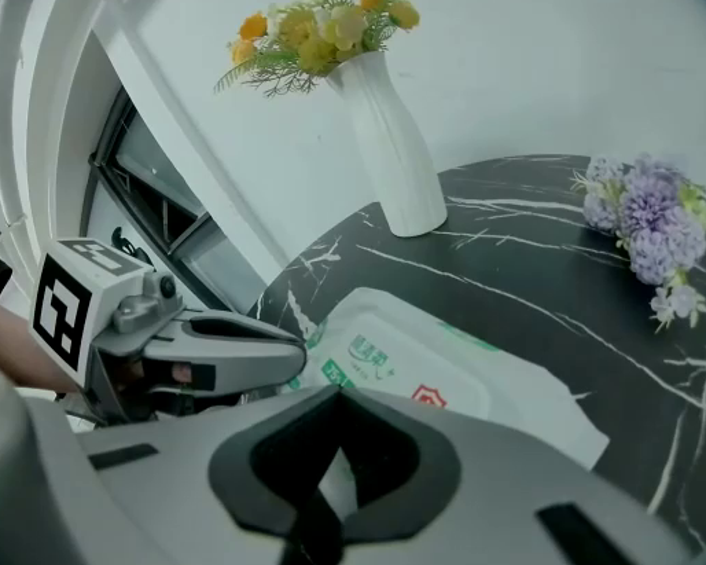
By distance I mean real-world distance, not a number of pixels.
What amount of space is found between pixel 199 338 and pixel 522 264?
10.90 inches

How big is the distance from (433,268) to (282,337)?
0.174 m

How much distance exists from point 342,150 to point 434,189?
31.2 cm

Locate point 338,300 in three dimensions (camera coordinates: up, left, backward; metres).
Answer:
(-0.023, 0.019, -0.264)

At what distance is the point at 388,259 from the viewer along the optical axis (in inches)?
11.16

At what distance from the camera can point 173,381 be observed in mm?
97

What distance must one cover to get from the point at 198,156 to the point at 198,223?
2.060 feet

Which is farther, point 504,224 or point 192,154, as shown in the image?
point 192,154

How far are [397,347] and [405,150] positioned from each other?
22.7 centimetres

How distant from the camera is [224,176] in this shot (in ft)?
1.701

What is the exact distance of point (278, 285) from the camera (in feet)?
1.266

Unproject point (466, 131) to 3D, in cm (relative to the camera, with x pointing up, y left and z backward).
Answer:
(34.7, -26.0, -38.4)

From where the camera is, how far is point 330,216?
585 mm

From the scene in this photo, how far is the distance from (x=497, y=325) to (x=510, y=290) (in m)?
0.039

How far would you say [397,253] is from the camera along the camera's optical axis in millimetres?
282

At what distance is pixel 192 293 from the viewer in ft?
4.207

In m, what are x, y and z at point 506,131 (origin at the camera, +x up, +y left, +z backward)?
(0.351, -0.355, -0.359)

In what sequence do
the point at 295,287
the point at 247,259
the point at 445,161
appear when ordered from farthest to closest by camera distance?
the point at 247,259 → the point at 445,161 → the point at 295,287

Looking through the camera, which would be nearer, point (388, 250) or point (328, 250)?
point (388, 250)

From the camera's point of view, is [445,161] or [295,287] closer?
[295,287]

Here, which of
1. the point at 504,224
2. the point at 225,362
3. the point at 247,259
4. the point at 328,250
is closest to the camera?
the point at 225,362

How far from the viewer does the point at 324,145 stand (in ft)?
1.500

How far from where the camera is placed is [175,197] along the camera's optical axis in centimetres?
113.9
